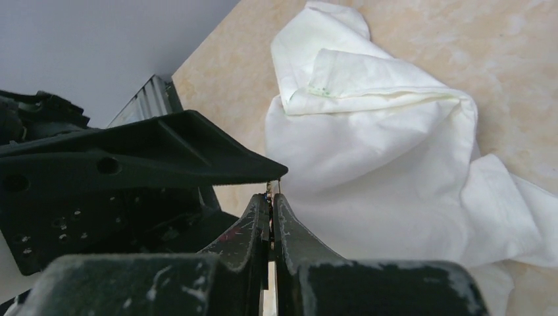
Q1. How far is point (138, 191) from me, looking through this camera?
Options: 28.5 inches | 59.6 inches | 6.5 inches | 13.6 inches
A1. 6.5 inches

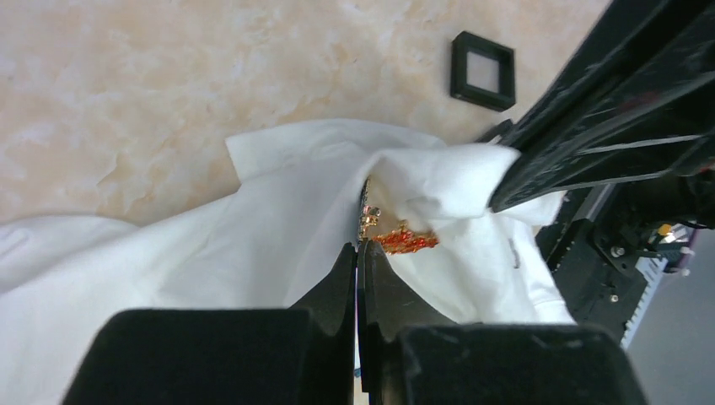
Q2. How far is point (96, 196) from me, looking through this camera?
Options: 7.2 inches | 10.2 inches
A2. 10.2 inches

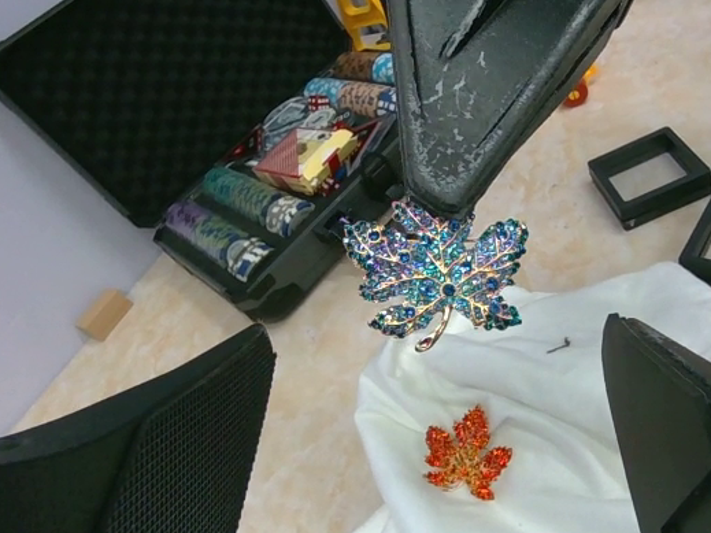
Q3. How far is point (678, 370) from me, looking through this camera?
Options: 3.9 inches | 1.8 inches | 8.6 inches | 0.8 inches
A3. 3.9 inches

